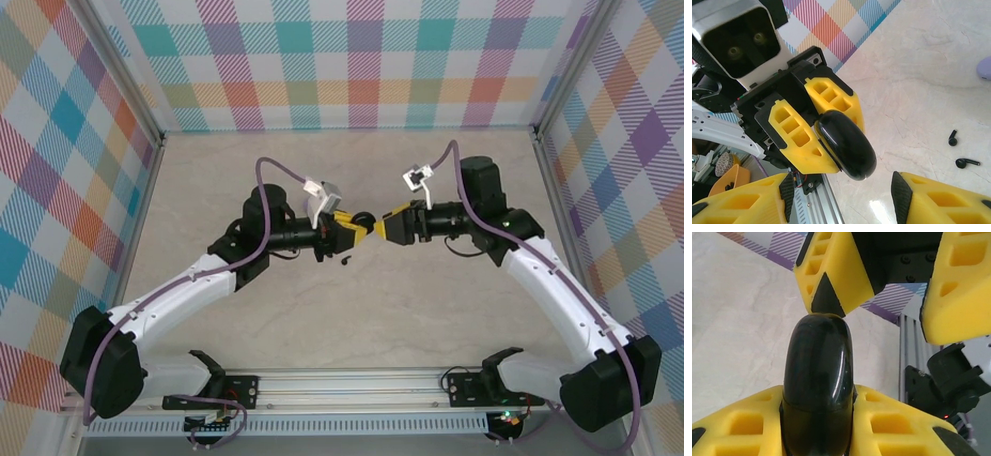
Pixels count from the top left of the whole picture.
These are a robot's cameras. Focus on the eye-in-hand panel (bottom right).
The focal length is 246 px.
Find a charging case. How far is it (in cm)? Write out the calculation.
Location: (817, 370)
Edges: (784, 383), (855, 389)
Apparent size = sqrt((855 - 784)^2 + (389 - 383)^2) = 71 px
Physical size ≈ 2.0 cm
Depth = focal length * physical size / apparent size = 246 * 2.0 / 71 = 6.9 cm
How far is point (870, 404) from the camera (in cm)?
7.2
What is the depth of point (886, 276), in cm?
17.5
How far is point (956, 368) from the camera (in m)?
0.38
